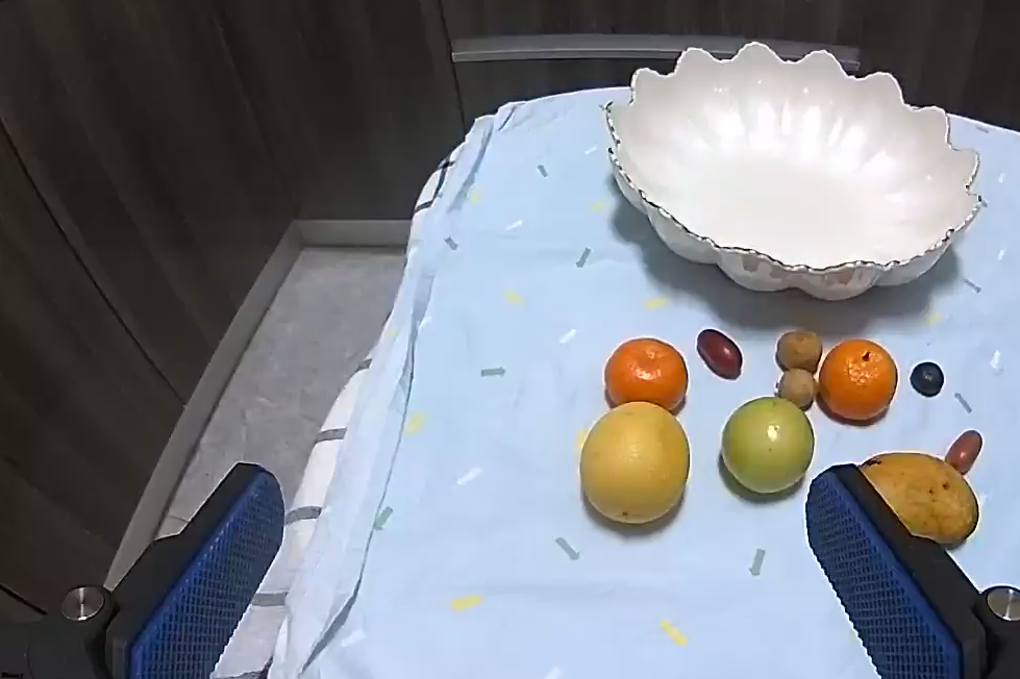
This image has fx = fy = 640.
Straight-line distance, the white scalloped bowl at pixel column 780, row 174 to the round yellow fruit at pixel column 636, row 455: 0.31 m.
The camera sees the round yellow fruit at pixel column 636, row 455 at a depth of 0.28 m.
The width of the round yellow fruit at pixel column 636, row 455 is 0.05 m.
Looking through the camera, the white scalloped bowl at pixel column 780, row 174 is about 0.50 m away.
